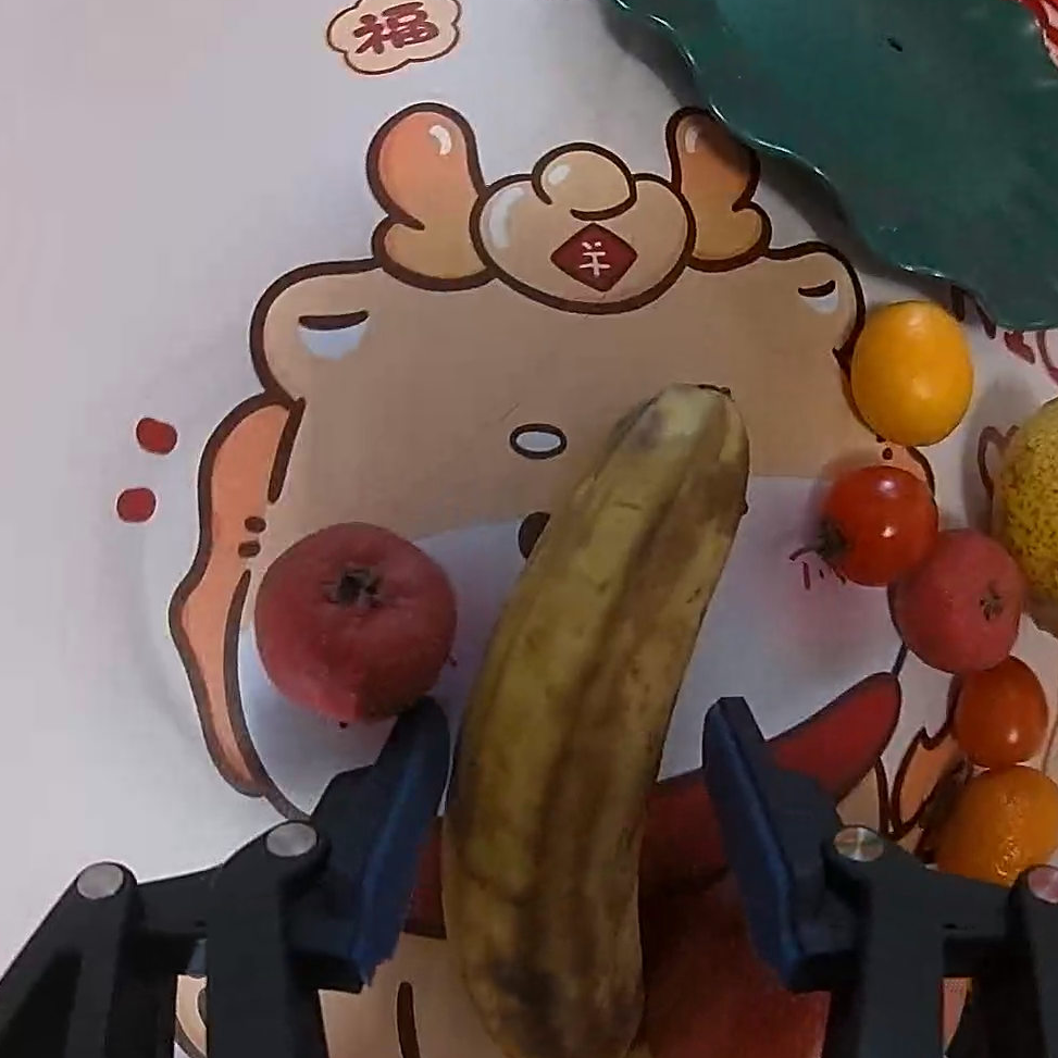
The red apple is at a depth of 99 mm.
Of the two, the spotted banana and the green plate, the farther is the green plate.
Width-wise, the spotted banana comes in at 33 mm.
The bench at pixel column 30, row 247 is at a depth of 108 mm.
